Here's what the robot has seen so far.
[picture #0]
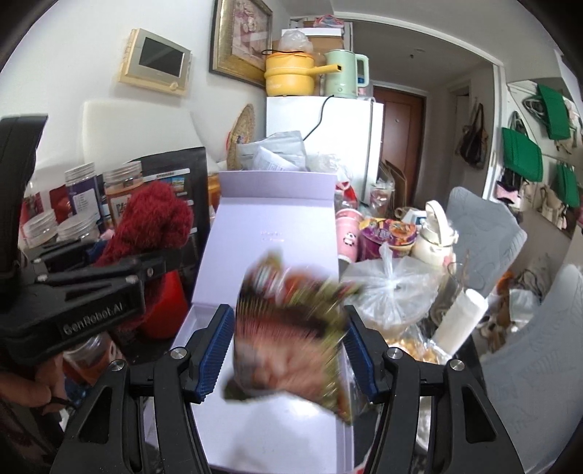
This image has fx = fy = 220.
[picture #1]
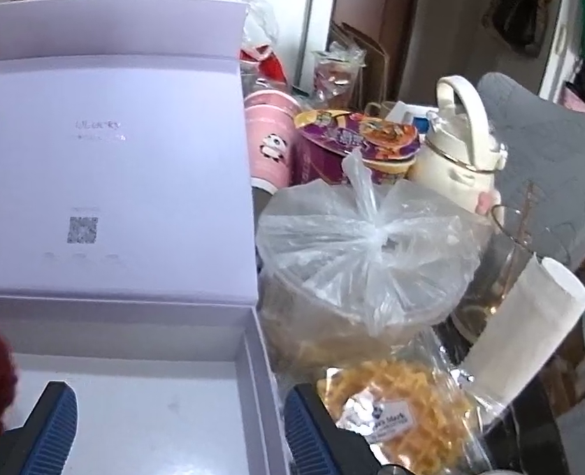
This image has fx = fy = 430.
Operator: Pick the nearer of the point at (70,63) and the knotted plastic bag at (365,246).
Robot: The knotted plastic bag at (365,246).
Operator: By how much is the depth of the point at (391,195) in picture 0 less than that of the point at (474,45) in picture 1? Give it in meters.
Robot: 1.778 m.
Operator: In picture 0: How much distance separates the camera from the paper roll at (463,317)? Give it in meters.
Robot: 0.233 m.
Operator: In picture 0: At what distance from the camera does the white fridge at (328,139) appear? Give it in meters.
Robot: 0.848 m.
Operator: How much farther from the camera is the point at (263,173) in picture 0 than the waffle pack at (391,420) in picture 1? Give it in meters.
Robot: 0.172 m.
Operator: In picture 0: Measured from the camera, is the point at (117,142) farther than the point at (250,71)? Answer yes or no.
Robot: No.
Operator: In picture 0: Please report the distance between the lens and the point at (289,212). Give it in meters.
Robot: 0.405 m.
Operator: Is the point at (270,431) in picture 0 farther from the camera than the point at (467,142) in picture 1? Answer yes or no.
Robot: No.
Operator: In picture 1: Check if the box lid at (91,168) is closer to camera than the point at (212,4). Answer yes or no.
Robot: Yes.
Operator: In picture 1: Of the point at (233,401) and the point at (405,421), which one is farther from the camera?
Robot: The point at (233,401).
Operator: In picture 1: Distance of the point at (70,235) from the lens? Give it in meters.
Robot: 0.243 m.
